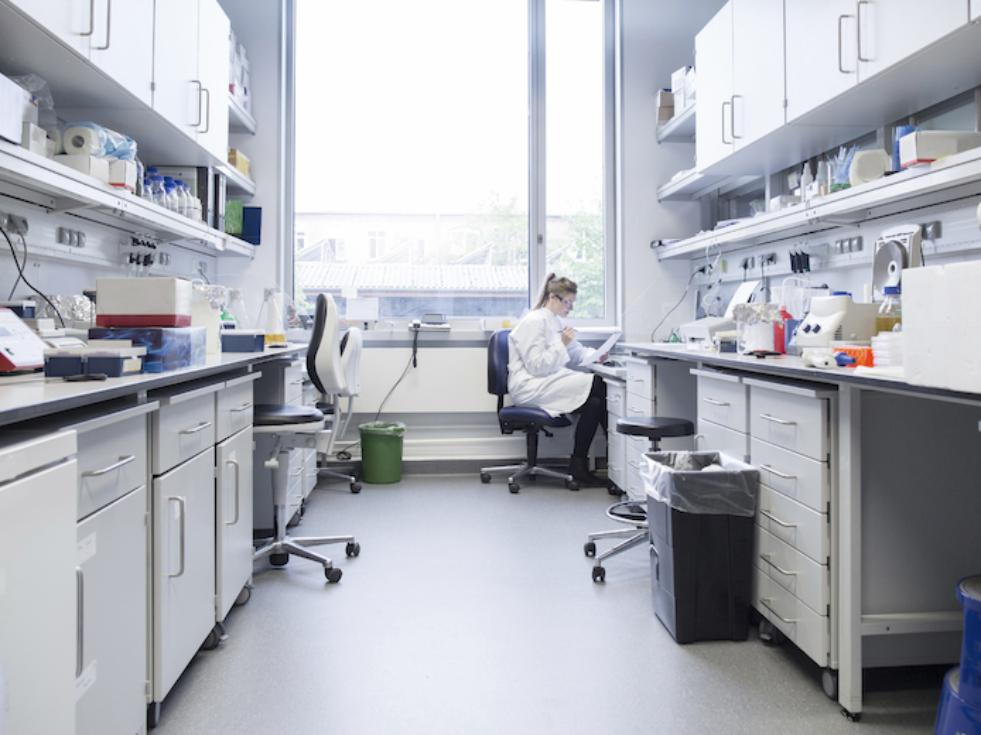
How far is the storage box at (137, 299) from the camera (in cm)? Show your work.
Endpoints: (96, 301), (190, 301)
True size ≈ 24.5 cm
Apparent size = 190 − 96 = 94 px
Focal length ≈ 700 px
Distance = focal length × true size / apparent size = 700 × 24.5 / 94 = 182.4 cm
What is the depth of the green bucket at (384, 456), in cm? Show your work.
Endpoints: (381, 421), (381, 483)
True size ≈ 36.9 cm
Apparent size = 483 − 421 = 62 px
Distance = focal length × true size / apparent size = 700 × 36.9 / 62 = 416.6 cm
